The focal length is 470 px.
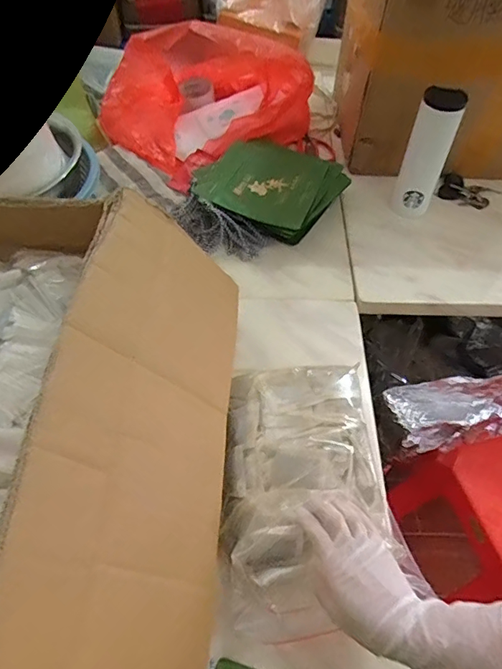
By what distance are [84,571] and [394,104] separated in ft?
2.60

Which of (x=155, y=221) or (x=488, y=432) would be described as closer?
(x=155, y=221)

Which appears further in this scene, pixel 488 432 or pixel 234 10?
pixel 234 10

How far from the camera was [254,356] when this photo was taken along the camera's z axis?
2.285 ft

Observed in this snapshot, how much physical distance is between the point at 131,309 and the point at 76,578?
254 millimetres

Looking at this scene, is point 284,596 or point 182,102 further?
point 182,102

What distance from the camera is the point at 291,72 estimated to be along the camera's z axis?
93.4 centimetres

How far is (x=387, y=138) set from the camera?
0.86 meters

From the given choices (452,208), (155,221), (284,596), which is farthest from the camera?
(452,208)

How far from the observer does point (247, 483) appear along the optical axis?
21.41 inches

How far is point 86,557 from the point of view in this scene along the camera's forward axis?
0.37 metres

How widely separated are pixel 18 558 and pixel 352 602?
285 mm

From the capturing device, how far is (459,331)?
3.898 ft

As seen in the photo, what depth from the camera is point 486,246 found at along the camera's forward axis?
84.4 centimetres

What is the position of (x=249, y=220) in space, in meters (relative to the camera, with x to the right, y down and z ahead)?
(-0.002, -0.193, 0.805)

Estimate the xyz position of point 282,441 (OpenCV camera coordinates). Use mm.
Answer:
(38, 126, 558)

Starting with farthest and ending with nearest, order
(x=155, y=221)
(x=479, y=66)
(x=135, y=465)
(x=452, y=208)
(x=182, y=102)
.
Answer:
(x=182, y=102), (x=452, y=208), (x=479, y=66), (x=155, y=221), (x=135, y=465)

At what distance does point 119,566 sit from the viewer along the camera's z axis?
0.39 metres

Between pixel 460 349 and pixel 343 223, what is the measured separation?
0.54 m

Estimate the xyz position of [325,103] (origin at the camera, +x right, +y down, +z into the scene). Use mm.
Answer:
(176, -548, 1125)

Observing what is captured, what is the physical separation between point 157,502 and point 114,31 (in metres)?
2.53

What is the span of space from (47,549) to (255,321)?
1.508 feet

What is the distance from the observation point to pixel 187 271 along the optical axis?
588 millimetres
